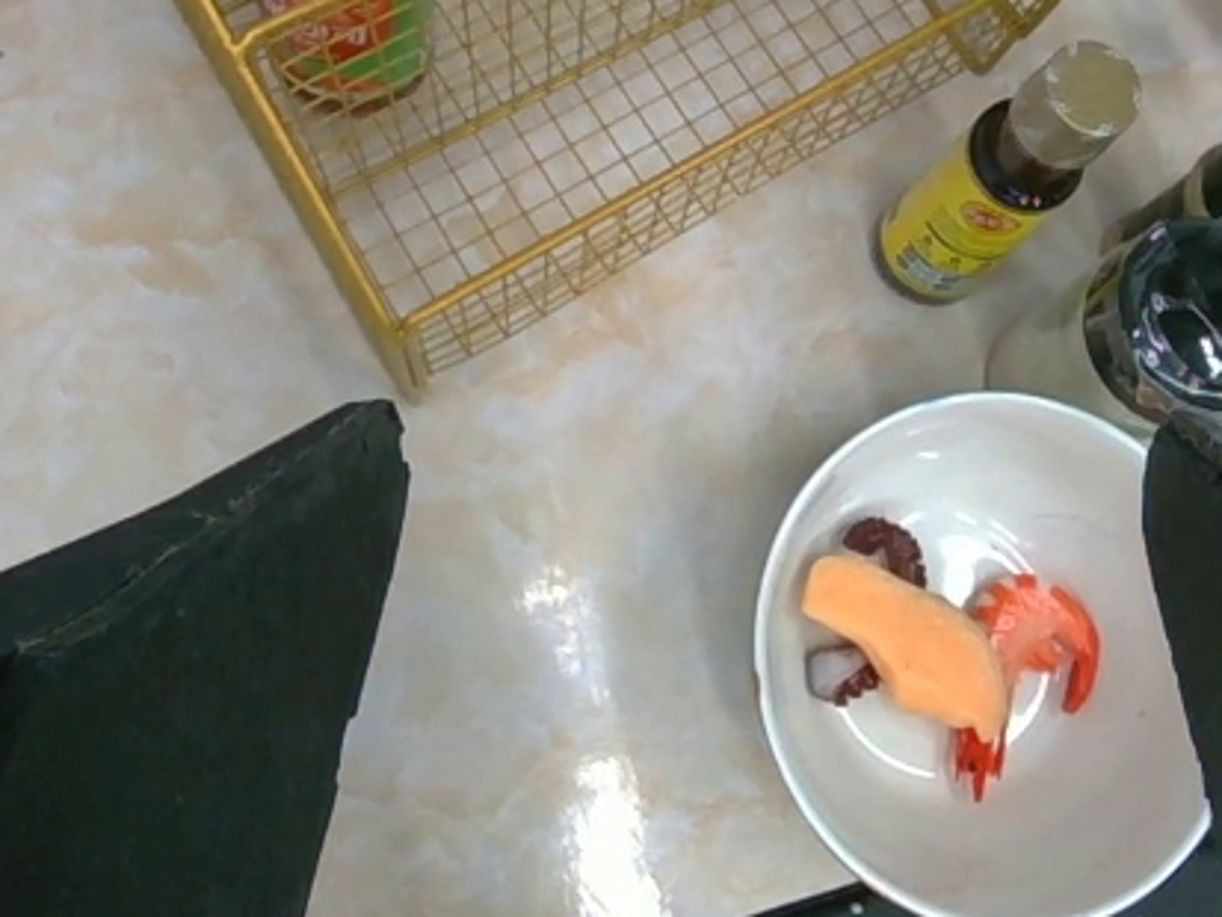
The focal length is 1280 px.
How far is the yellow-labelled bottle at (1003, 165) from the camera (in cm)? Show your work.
Real size ≈ 3.4 cm
Endpoints: (967, 130), (1049, 211)
Size in pixels = sqrt((1049 - 967)^2 + (211 - 130)^2) = 115 px
Depth = focal length * real size / size in pixels = 1280 * 3.4 / 115 = 37.8 cm
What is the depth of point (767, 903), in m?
0.41
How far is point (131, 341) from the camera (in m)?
0.42
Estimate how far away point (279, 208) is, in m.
0.45
